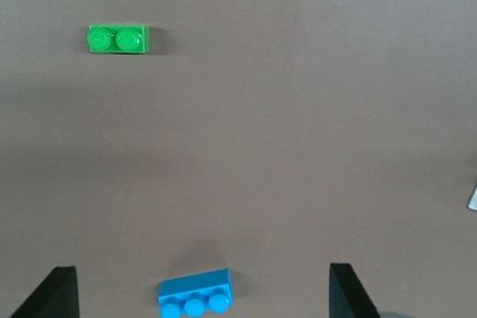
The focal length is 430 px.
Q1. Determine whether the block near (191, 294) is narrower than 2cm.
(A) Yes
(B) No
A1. B

